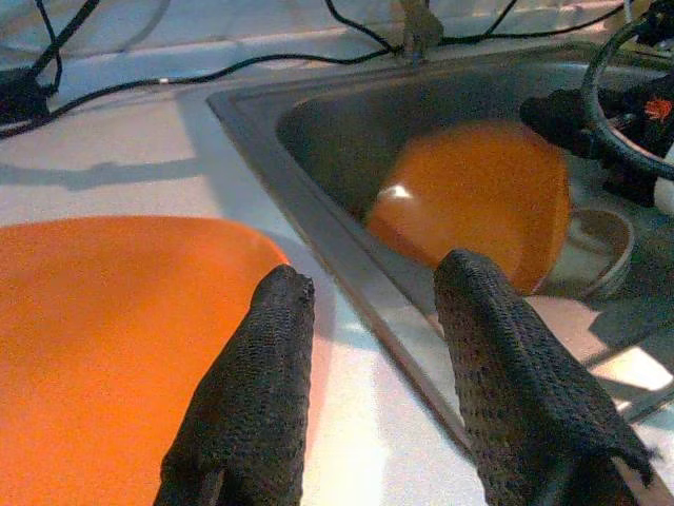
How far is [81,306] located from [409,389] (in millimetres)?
148

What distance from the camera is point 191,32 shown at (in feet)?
1.435

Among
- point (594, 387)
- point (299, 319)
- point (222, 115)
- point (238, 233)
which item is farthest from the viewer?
point (222, 115)

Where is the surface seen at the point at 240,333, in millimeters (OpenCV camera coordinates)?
(-17, 13, 72)

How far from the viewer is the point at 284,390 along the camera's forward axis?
0.211 ft

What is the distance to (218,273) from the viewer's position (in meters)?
0.201

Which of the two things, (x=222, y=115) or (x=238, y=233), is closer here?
(x=238, y=233)

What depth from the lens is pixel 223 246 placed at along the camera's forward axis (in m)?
0.205

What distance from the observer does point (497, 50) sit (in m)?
0.565

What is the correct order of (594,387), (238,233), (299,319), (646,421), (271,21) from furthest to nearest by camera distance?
(271,21) → (238,233) → (646,421) → (299,319) → (594,387)

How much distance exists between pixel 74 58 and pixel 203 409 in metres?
0.461

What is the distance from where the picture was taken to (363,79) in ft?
1.540

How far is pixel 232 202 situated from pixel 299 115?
0.179 m

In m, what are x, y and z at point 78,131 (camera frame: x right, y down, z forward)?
(-0.225, -0.108, 0.358)

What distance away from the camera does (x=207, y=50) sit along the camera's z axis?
0.448 metres

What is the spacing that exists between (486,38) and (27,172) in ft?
1.883

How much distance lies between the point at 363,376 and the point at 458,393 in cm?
7.6

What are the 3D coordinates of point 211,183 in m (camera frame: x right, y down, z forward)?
(-0.090, -0.050, 0.289)

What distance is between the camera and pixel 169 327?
18.2 cm

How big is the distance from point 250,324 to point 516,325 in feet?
0.145

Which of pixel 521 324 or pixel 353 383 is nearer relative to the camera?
pixel 521 324

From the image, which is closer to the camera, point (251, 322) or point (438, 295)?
point (251, 322)

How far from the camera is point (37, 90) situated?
369mm
